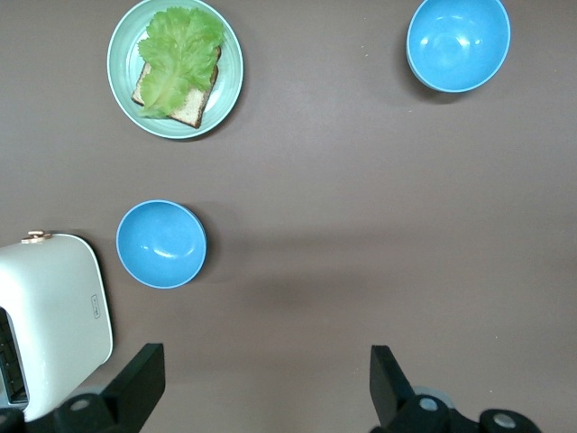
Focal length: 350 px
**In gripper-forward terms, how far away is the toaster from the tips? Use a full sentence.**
The forward distance from the fingertips along the tool axis to the toaster is 28.6 centimeters.

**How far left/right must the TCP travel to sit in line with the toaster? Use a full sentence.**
Taken left-right from the claw, the toaster is located 30.2 centimeters to the left.

